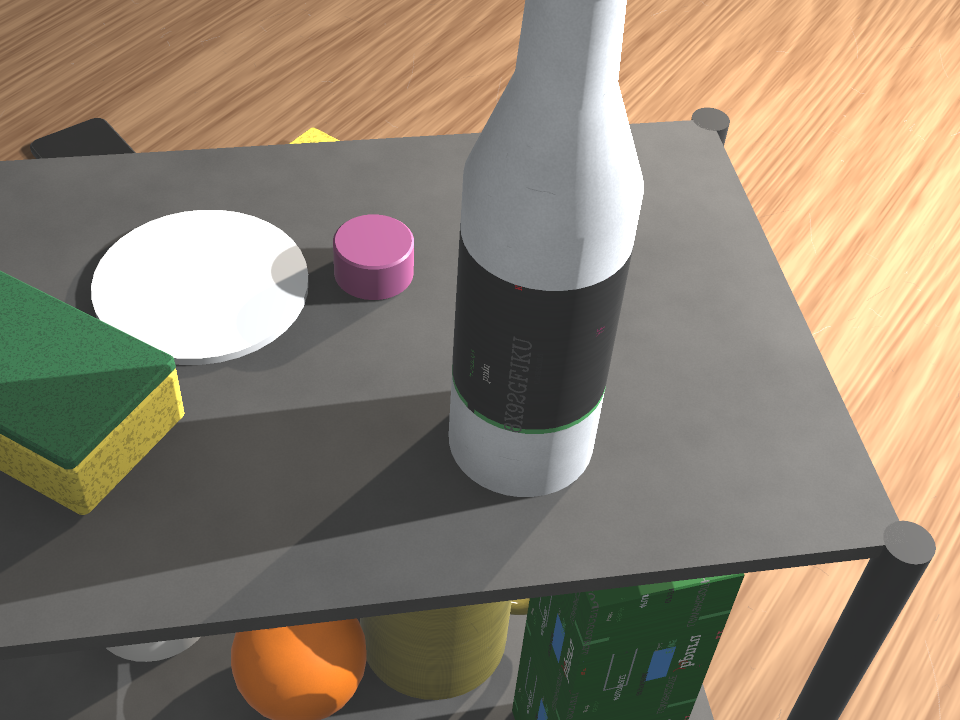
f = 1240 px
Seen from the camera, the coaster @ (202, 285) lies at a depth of 55.7 centimeters.
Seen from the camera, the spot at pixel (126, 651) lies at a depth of 75.0 centimeters.
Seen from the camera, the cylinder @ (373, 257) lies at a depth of 55.1 centimeters.
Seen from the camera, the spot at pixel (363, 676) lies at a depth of 75.9 centimeters.
